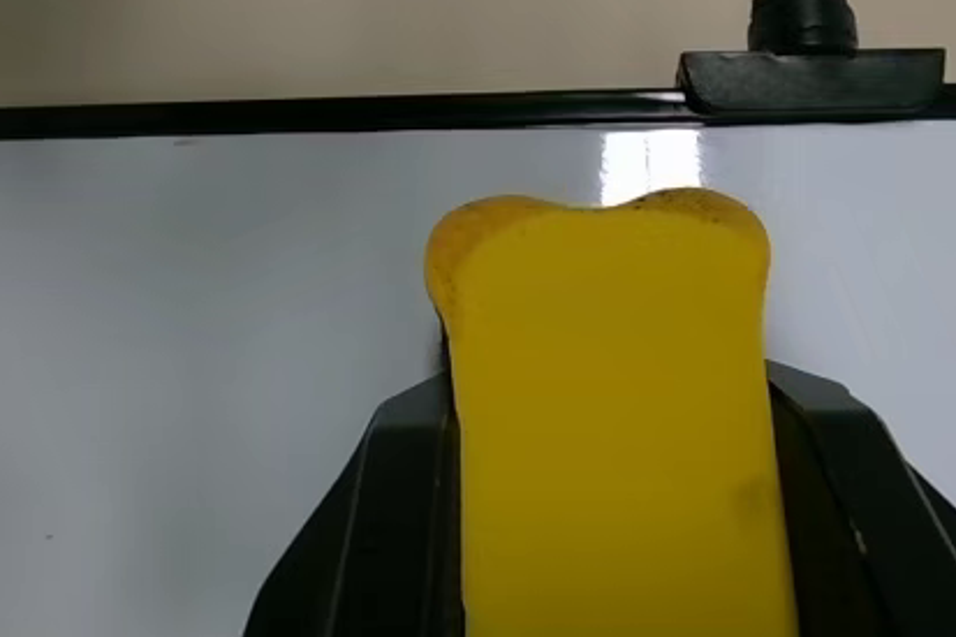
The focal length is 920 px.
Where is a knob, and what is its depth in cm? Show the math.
Position in the image: (804, 5)
Edge pixels: (751, 11), (852, 11)
Span in the image = 852 − 751 = 101 px
True span ≈ 1.3 cm
Depth = focal length × true span ÷ span in the image = 920 × 1.3 ÷ 101 = 11.8 cm
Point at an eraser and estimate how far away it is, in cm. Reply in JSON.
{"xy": [619, 554], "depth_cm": 7.7}
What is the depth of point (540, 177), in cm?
11.8
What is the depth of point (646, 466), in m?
0.080
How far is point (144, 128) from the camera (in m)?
0.119
